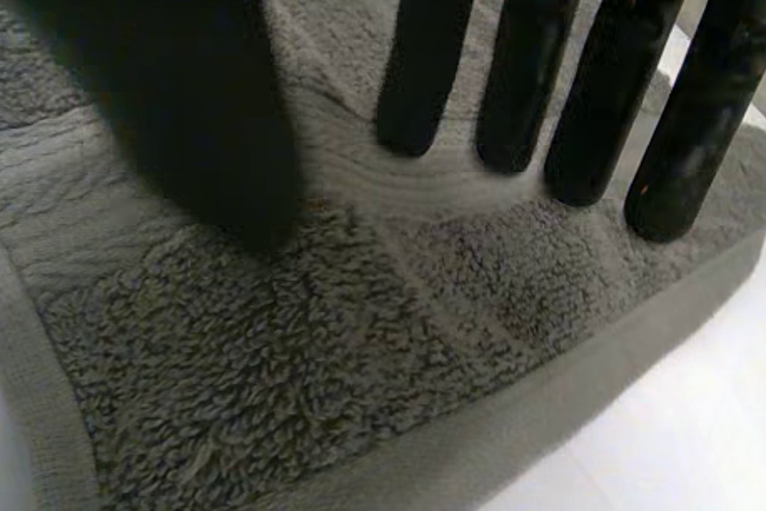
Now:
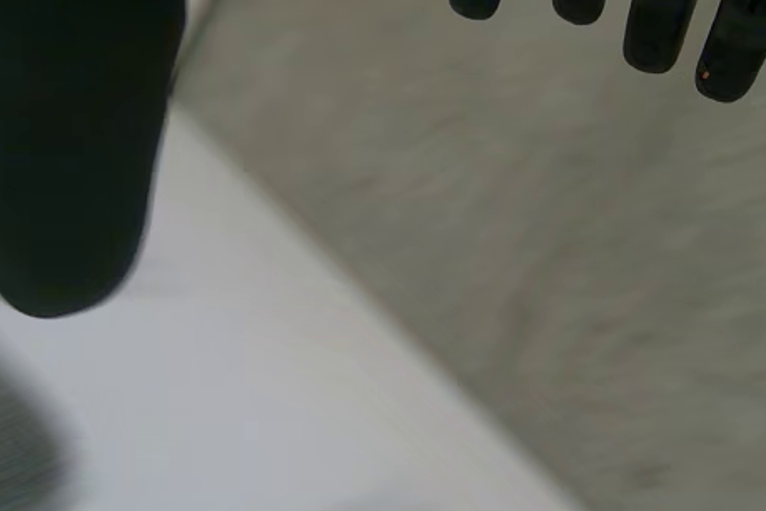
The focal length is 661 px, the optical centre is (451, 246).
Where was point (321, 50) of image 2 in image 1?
out of view
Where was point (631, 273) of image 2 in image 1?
out of view
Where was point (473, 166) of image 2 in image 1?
out of view
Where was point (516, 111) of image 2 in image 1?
out of view
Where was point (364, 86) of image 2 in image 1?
out of view
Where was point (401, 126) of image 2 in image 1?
out of view
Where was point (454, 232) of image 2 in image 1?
out of view
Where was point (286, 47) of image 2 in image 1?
out of view
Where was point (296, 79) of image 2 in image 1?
out of view
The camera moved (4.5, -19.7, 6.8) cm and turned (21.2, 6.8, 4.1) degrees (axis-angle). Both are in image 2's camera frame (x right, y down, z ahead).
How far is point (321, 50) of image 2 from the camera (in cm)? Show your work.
In image 1: out of view, so can't triangulate
Depth by eye ~ 79.0 cm
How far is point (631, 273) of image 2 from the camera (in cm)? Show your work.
In image 1: out of view, so can't triangulate
Depth by eye ~ 60.5 cm
